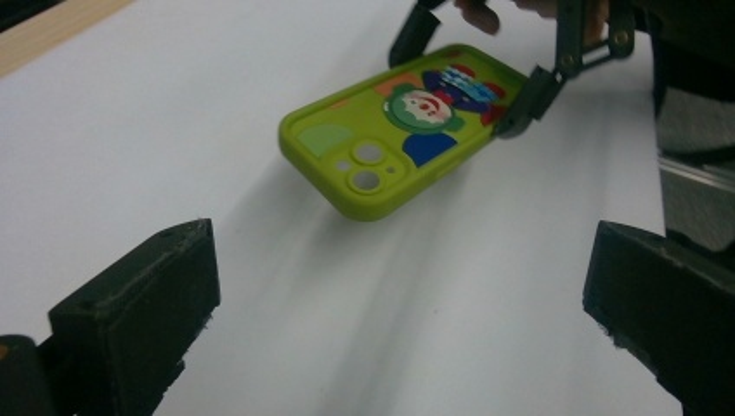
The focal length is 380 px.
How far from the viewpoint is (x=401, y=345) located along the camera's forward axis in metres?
0.199

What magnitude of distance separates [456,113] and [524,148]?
0.372 ft

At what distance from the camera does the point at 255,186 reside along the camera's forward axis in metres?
0.252

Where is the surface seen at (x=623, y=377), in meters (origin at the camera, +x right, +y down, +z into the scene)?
(0.136, 0.090, 0.198)

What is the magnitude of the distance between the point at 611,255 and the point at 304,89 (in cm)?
27.9

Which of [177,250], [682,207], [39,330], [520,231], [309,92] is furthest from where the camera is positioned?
[682,207]

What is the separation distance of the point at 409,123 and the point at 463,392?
0.460 ft

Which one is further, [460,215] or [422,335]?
[460,215]

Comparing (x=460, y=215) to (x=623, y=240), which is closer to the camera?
(x=623, y=240)

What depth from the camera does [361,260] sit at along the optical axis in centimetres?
22.6

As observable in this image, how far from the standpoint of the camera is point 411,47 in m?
0.235

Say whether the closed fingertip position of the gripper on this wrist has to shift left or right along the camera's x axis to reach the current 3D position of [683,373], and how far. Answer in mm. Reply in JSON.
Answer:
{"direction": "right", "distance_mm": 47}

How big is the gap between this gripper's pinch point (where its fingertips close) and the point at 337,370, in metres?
0.109

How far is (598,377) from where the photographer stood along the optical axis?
19.7 cm

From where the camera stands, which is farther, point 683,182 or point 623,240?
point 683,182

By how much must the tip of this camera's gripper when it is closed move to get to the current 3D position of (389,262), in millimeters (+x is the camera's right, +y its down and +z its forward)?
(3, 25, 113)

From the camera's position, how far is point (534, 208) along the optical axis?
0.855 feet

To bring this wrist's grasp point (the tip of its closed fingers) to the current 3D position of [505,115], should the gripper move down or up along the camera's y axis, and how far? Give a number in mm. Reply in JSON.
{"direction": "up", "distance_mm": 57}

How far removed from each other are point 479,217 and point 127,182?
23.4 centimetres

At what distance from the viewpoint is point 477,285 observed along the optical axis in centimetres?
22.3

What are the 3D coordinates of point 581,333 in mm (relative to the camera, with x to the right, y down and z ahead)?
(121, 71, 211)

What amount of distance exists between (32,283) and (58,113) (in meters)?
0.142

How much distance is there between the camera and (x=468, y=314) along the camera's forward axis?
21.2 centimetres

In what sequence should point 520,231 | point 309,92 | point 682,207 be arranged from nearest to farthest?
point 520,231 < point 309,92 < point 682,207

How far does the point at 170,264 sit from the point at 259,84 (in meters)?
0.274

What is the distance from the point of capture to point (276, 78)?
31.9cm

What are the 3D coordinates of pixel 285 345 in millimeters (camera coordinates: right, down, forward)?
(-43, 71, 194)
